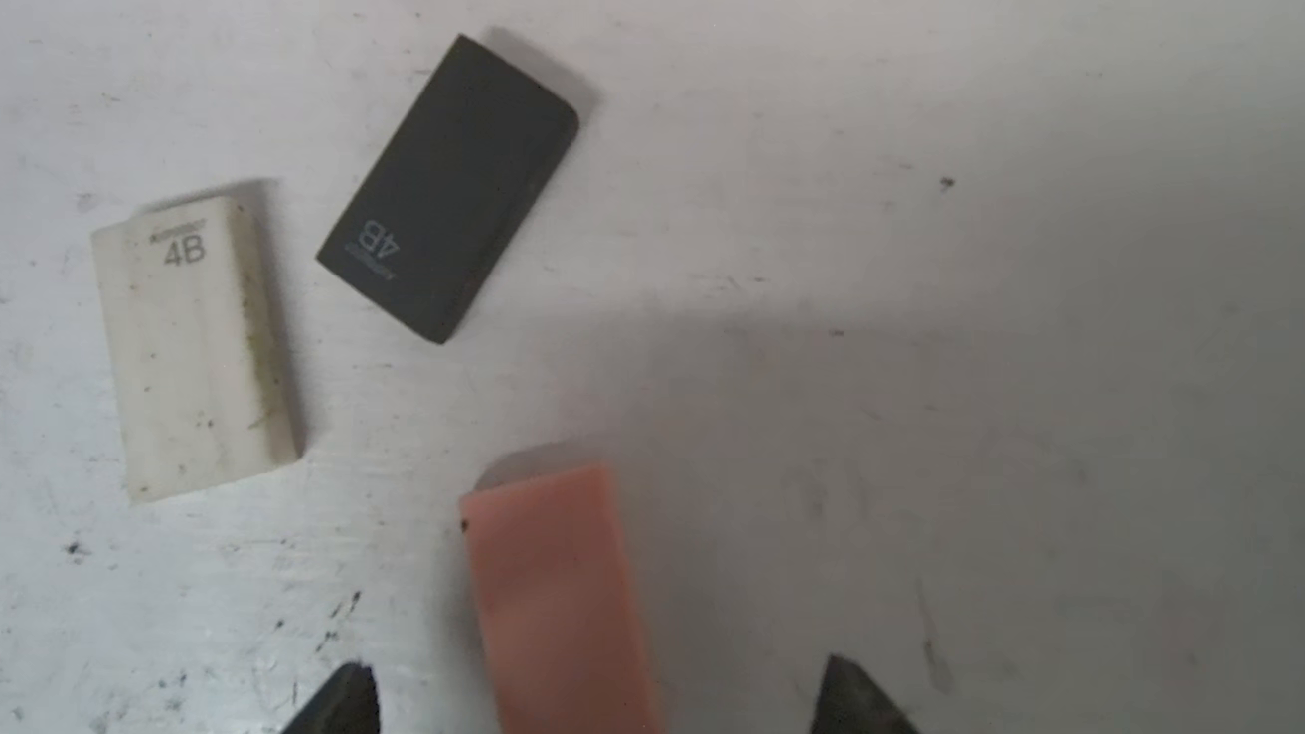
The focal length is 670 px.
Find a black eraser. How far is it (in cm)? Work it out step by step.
Pixel: (453, 183)
Edges: (378, 305), (523, 73)
Size in the image = √((523 − 378)² + (305 − 73)²) = 274 px
Real size ≈ 4.5 cm
Distance from the camera = focal length × real size / size in the image = 670 × 4.5 / 274 = 11.0 cm
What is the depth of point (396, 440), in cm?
12.0
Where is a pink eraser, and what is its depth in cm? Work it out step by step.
Pixel: (566, 651)
Edges: (484, 648), (638, 617)
Size in the image = √((638 − 484)² + (648 − 617)²) = 157 px
Real size ≈ 2.5 cm
Distance from the camera = focal length × real size / size in the image = 670 × 2.5 / 157 = 10.7 cm
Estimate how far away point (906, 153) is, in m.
0.120
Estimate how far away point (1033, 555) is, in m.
0.113
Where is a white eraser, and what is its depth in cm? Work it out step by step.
Pixel: (182, 270)
Edges: (165, 209), (214, 484)
Size in the image = √((214 − 165)² + (484 − 209)²) = 279 px
Real size ≈ 4.5 cm
Distance from the camera = focal length × real size / size in the image = 670 × 4.5 / 279 = 10.8 cm
